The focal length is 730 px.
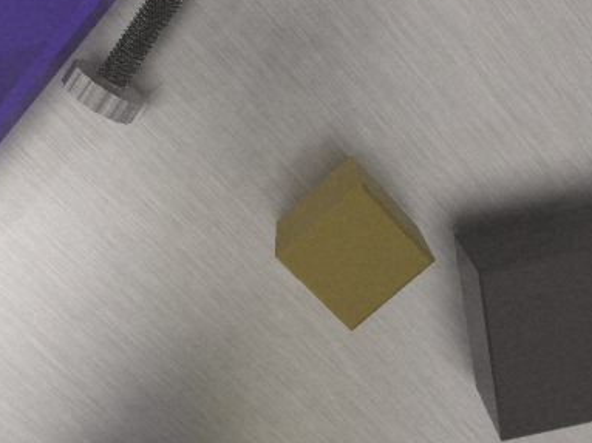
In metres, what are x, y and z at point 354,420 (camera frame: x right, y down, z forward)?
(0.018, 0.062, 0.228)

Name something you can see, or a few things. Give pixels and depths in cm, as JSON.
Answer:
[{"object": "bolt", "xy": [125, 59], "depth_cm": 17.9}, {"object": "cube", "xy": [351, 244], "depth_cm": 17.9}]

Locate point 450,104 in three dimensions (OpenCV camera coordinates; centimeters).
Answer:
(4.2, -3.2, 19.6)

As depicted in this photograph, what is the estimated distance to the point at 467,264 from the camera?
0.194 meters

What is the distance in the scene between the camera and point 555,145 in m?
0.200

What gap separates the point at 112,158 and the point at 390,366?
101 millimetres

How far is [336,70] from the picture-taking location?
0.193m

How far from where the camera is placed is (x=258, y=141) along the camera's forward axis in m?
0.199

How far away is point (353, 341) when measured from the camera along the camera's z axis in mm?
219

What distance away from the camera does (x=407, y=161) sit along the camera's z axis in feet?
0.660

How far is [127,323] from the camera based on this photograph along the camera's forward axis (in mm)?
215

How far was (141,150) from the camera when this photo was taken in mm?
199
